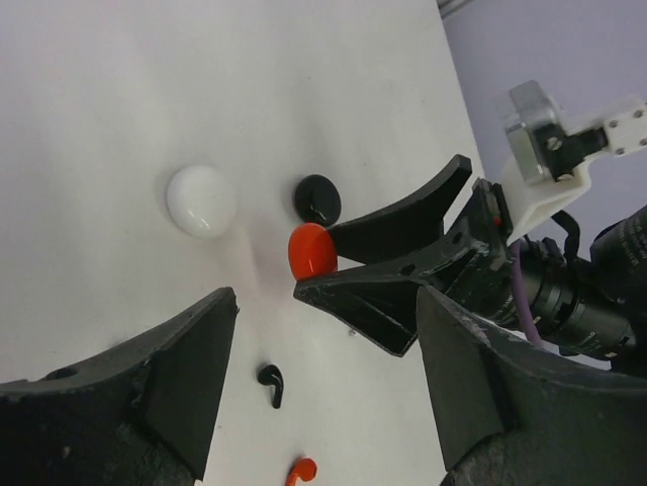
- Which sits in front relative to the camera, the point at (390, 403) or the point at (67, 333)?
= point at (67, 333)
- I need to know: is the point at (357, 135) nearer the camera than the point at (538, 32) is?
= yes
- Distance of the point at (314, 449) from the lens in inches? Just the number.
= 12.2
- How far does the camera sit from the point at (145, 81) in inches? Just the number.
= 10.3
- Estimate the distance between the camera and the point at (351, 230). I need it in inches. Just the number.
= 11.3
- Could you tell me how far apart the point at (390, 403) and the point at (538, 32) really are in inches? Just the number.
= 27.1
